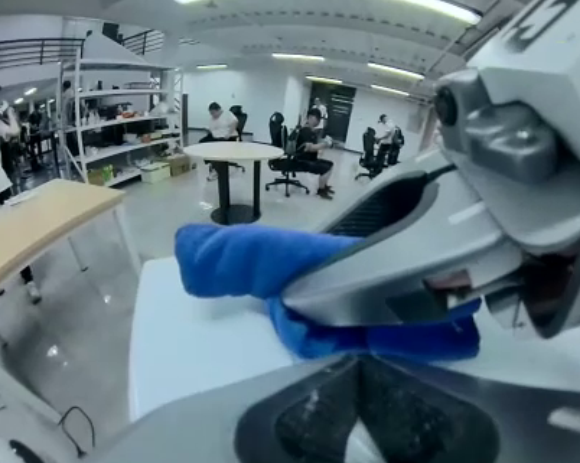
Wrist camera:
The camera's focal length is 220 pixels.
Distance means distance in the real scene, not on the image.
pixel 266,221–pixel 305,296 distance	234.8cm
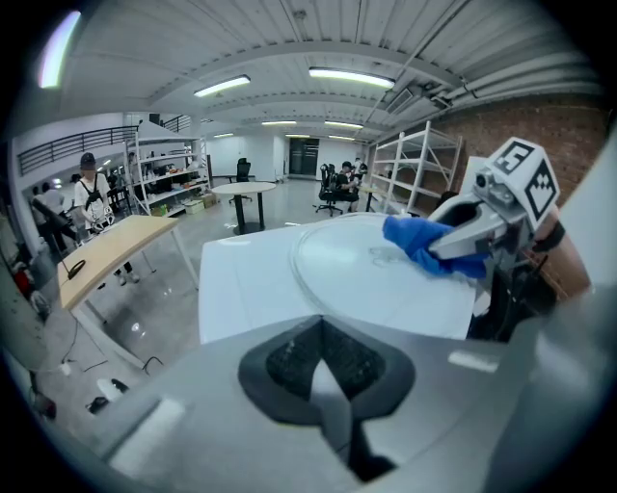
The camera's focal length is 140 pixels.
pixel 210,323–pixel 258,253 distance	9.3cm
